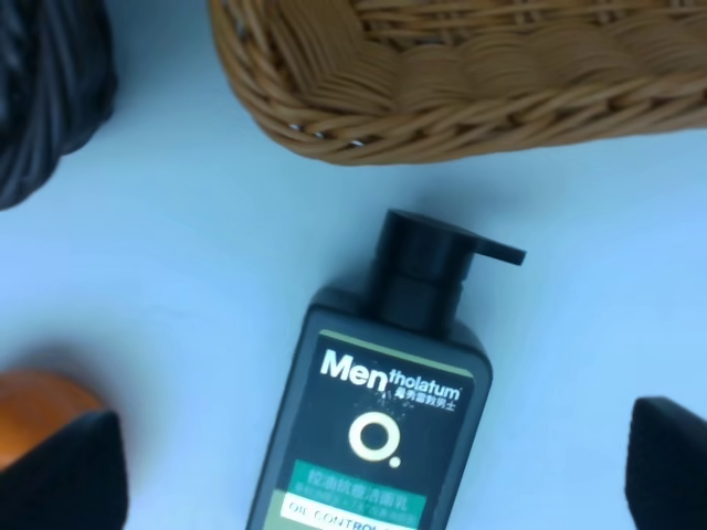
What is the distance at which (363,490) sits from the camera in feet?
0.712

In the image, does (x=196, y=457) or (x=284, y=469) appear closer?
(x=284, y=469)

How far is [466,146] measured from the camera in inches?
7.01

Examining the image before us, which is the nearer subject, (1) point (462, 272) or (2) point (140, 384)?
(1) point (462, 272)

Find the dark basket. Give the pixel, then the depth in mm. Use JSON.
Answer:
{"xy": [44, 99], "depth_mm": 139}

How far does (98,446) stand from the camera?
0.109m

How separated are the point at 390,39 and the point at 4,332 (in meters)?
0.172

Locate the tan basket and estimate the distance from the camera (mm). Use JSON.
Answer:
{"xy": [464, 77], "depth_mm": 195}

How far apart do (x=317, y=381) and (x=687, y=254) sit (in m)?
0.142

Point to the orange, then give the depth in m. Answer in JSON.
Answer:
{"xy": [33, 414], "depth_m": 0.220}

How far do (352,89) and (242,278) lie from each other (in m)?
0.091

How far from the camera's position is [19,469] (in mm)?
96

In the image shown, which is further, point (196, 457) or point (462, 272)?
point (196, 457)

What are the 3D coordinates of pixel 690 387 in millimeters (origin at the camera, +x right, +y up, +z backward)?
(123, -44, -250)

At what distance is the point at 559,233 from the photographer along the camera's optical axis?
9.63 inches

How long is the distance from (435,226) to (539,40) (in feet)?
0.213

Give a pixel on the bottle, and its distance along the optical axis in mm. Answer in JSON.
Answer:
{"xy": [381, 432], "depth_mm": 213}

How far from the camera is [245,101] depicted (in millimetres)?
176

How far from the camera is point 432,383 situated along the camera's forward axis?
0.691ft

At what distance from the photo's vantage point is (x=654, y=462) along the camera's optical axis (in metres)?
0.109

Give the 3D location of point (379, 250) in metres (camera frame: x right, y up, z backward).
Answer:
(0.007, 0.005, -0.217)
